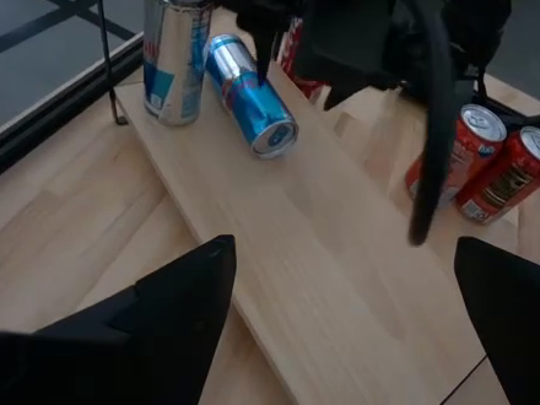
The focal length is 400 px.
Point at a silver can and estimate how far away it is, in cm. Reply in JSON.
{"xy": [178, 11], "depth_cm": 30.0}
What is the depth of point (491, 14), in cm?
50.1
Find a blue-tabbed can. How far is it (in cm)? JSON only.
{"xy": [254, 104], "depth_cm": 37.6}
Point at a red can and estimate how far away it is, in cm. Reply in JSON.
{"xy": [529, 160], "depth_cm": 41.6}
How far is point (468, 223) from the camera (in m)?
0.50
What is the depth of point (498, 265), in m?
0.09
